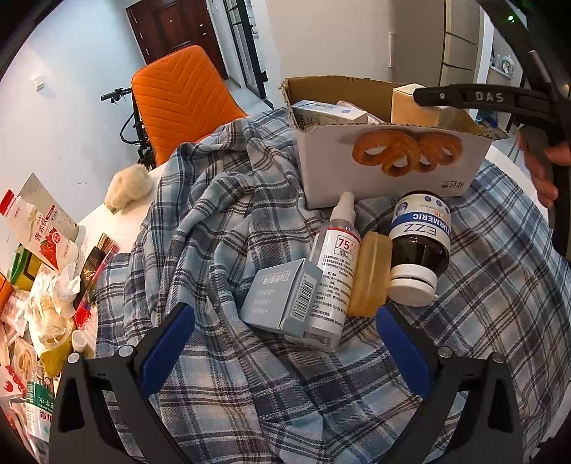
- I want to know how far the spot at (335, 409) is from the camera.
a: 0.275 meters
b: 0.126 meters
- b: 0.126 meters
- distance the spot at (326, 232) and the spot at (302, 389)
a: 0.207 meters
b: 0.119 meters
- b: 0.119 meters
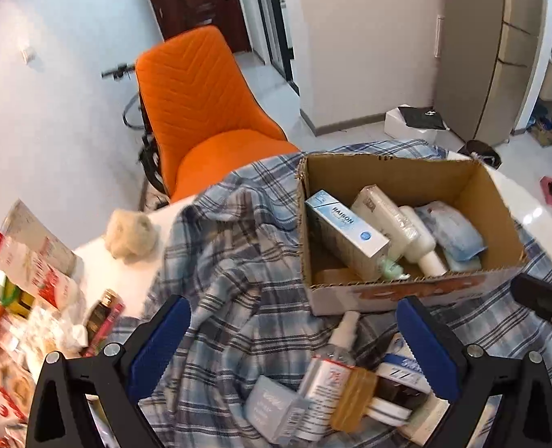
- I want to know how far the spot at (467, 329) is from the camera.
a: 0.369 meters
b: 0.723 meters
c: 0.188 meters
- c: 0.188 meters
- distance the spot at (118, 120) and the spot at (467, 329)
a: 3.062 meters
b: 1.910 meters
c: 0.743 meters
d: 1.192 meters
- b: 1.910 meters
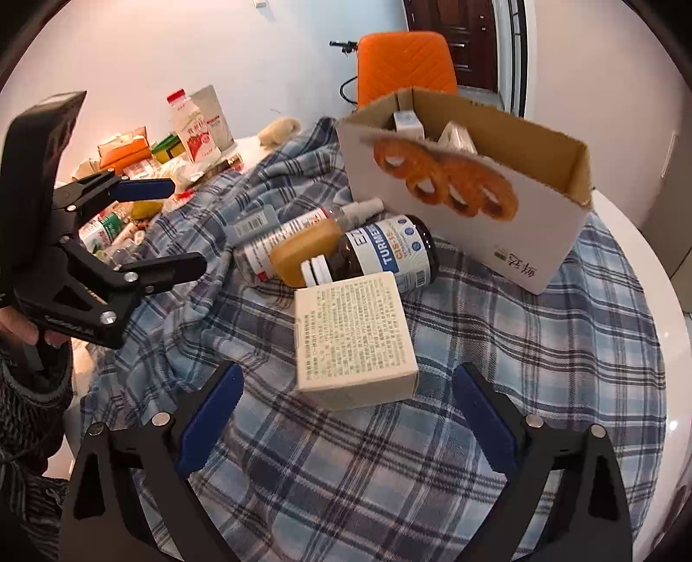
- I want to know how far the spot at (338, 275) is from the camera.
a: 0.052 meters
b: 0.095 meters
c: 0.029 meters
d: 0.171 meters
- d: 0.171 meters
- distance the spot at (251, 268) and the spot at (286, 63)
a: 1.450 meters
b: 0.518 meters
c: 2.425 meters
d: 0.867 meters
- a: 1.450 meters
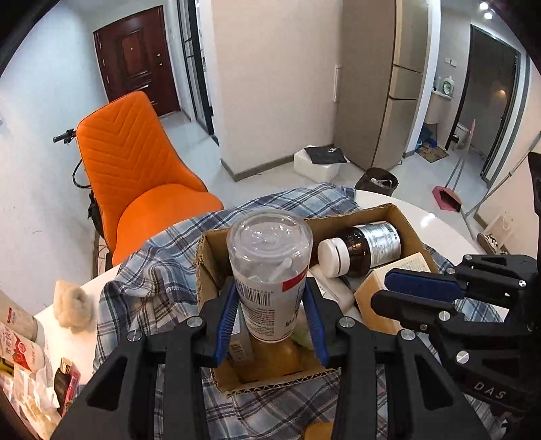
- I want to know how far the spot at (141, 214) is from the camera.
a: 0.719 meters
b: 0.299 meters
c: 0.464 meters
d: 0.193 meters
- a: 0.719 meters
- distance the spot at (294, 172) and the spot at (394, 266)
a: 1.576 meters
b: 3.228 meters
- a: 1.576 meters
